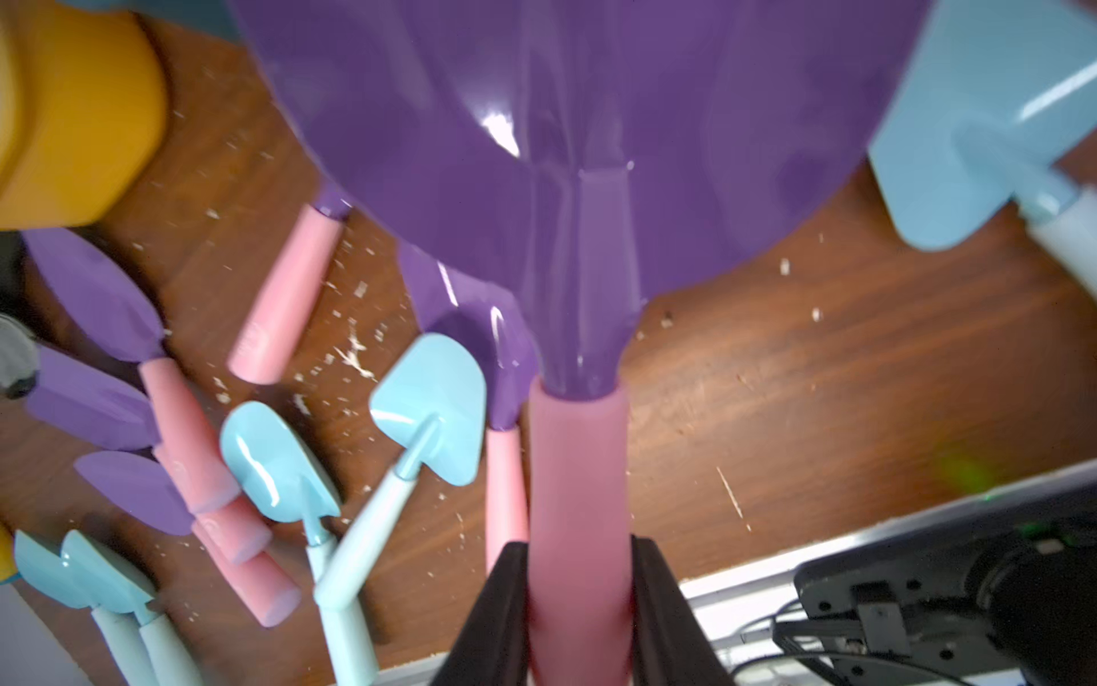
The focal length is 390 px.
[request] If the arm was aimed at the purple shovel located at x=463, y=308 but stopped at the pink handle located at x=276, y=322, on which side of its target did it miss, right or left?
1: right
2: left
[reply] 2
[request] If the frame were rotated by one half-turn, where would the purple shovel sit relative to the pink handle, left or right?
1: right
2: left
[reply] 2
